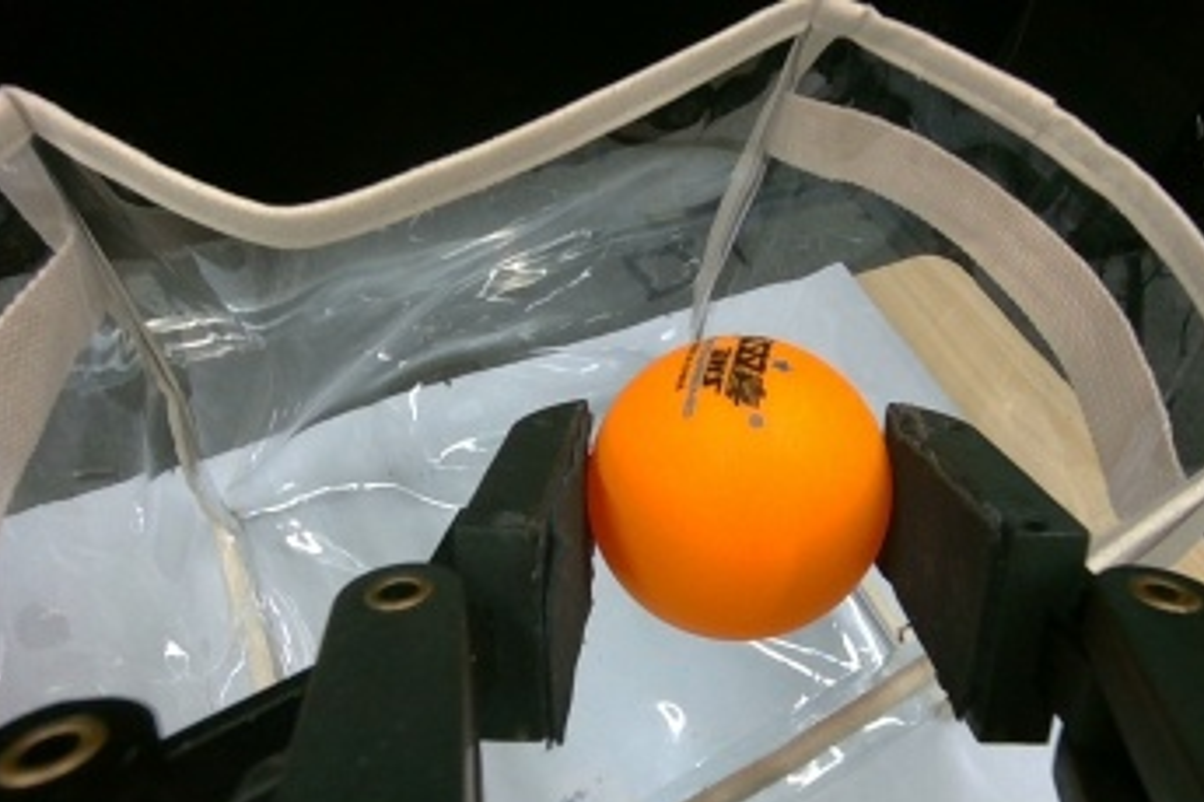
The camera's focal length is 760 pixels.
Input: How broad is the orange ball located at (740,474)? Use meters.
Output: Something like 0.033 m.
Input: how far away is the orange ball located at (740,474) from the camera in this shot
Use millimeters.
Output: Estimated at 72 mm.
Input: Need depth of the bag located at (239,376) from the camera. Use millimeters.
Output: Roughly 273 mm.
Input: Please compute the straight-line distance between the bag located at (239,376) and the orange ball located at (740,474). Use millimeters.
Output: approx 260 mm
